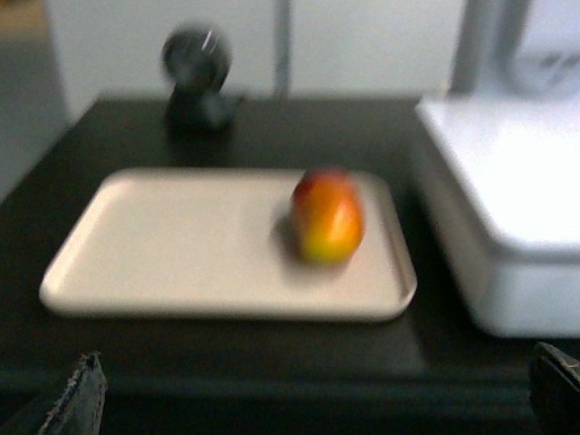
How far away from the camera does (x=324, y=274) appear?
449 mm

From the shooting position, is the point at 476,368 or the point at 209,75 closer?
the point at 476,368

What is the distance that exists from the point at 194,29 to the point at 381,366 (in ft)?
1.715

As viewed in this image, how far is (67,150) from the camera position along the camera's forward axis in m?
0.681

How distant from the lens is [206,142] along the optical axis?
27.66 inches

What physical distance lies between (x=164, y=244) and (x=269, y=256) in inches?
3.95

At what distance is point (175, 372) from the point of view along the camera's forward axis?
1.182ft

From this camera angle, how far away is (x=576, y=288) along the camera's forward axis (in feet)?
1.149

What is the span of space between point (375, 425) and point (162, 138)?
0.488 m

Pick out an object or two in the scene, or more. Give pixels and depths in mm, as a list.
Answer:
- mango [326,218]: 440 mm

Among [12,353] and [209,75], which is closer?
[12,353]

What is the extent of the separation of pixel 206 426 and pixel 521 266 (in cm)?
24.0

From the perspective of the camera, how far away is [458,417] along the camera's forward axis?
1.185 ft

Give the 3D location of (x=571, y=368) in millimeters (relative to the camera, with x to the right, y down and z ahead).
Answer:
(47, 26, 89)

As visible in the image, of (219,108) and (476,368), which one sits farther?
(219,108)

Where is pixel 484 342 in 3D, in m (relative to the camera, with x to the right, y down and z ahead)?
(0.141, 0.091, 0.383)

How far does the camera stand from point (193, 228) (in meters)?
0.510

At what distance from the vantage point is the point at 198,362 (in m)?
0.368
